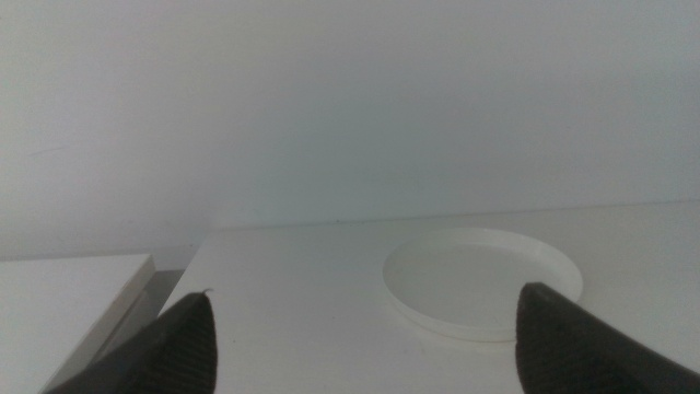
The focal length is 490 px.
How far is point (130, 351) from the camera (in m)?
0.09
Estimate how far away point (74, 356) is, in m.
0.42
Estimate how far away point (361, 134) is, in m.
0.61
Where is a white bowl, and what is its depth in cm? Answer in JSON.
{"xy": [482, 281], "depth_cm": 48.7}
